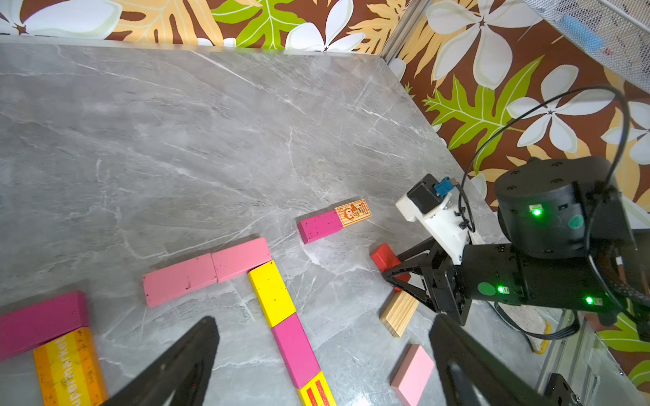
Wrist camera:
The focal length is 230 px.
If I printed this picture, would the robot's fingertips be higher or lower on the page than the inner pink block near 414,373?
The robot's fingertips are higher in the picture.
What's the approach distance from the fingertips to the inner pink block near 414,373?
Roughly 3.9 inches ahead of the tips.
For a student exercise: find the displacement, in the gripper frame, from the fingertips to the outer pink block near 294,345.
Approximately 1.2 inches to the left, 5.8 inches down and 3.4 inches forward.
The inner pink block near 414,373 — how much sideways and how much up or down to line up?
Jog 4.4 inches to the right and 8.5 inches down.
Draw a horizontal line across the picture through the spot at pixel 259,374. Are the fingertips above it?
Yes.
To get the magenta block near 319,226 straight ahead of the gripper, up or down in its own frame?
For pointing at the magenta block near 319,226, the required vertical shift in the gripper frame is down.
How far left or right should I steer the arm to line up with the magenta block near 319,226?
I'd say 0.2 inches to the left.
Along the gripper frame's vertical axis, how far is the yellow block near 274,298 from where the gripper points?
The gripper's vertical error to the yellow block near 274,298, expressed in its own frame, is 4.5 inches down.
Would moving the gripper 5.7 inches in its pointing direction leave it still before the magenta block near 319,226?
Yes
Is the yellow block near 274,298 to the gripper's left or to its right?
Hmm, left.
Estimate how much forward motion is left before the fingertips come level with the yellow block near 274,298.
Roughly 4.6 inches ahead of the tips.
